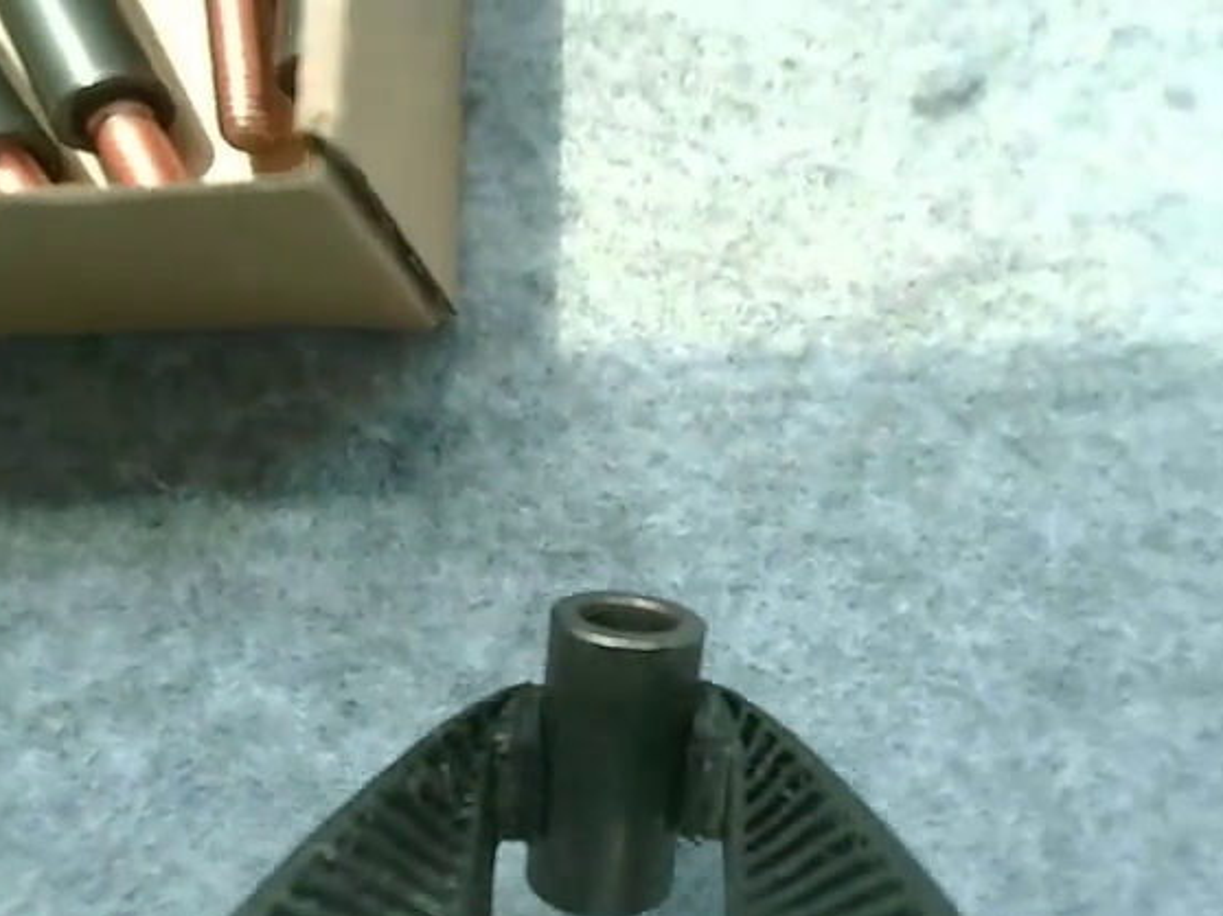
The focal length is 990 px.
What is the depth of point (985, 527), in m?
0.15
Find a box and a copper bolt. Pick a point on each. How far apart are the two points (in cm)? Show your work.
Box: pixel (343, 242), depth: about 11.9 cm
Copper bolt: pixel (132, 147), depth: about 14.6 cm
Difference across the image: about 4.5 cm
Depth difference = 14.6 - 11.9 = 2.7 cm
Straight-line distance = sqrt(difference across the image^2 + depth difference^2) = sqrt(4.5^2 + 2.7^2) = 5.2 cm
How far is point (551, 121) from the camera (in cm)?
15.8
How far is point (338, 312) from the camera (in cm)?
14.6
